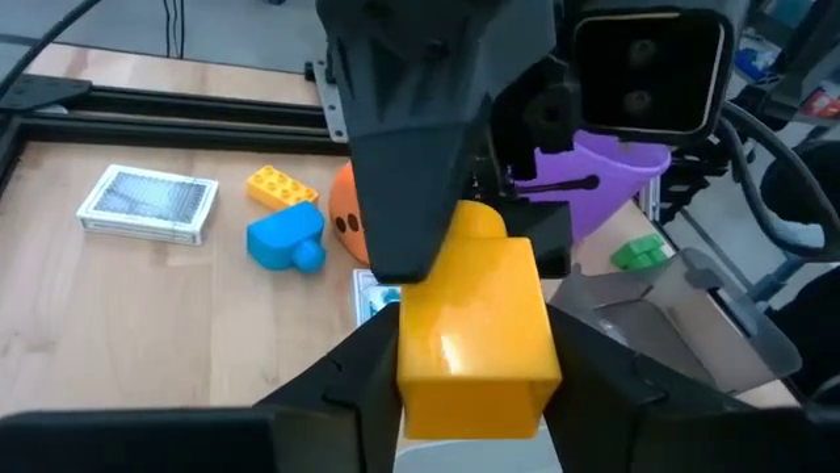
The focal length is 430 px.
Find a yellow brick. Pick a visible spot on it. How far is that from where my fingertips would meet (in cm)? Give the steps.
Where the fingertips would meet: at (462, 315), depth ≈ 11.0 cm
Yellow brick: at (474, 327), depth ≈ 8.7 cm
Ahead = object depth - fingertip depth = 8.7 - 11.0 = -2.3 cm
Right of the fingertips ≈ 0.0 cm
Down from the fingertips ≈ -0.1 cm
Distance = sqrt(ahead^2 + right^2 + down^2) = sqrt((-2.3)^2 + 0.0^2 + (-0.1)^2) = 2.3 cm
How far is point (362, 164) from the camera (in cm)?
9.6
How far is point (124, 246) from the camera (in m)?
0.345
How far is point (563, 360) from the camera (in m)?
0.081
